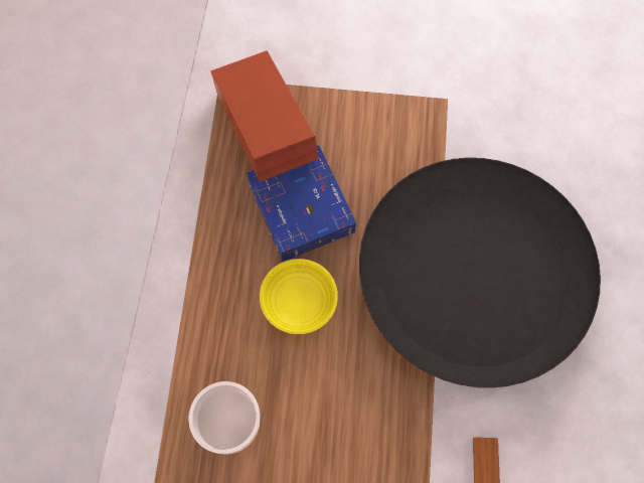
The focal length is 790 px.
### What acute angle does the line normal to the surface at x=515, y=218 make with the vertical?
0°

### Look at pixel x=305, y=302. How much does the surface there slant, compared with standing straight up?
90°

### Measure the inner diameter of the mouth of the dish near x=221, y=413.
6.6 cm

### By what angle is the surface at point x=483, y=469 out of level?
0°

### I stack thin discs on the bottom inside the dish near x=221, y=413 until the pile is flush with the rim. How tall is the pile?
2.8 cm

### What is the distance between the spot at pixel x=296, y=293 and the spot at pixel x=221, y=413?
15.4 cm

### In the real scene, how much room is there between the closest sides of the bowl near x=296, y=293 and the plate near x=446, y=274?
2.7 cm

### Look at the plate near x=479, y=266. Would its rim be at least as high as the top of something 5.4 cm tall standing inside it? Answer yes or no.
no

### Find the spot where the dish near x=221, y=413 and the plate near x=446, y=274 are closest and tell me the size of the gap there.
15.0 cm

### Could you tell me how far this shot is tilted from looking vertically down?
20°

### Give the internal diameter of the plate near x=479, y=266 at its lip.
26.4 cm

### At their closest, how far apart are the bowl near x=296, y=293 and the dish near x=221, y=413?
7.3 cm

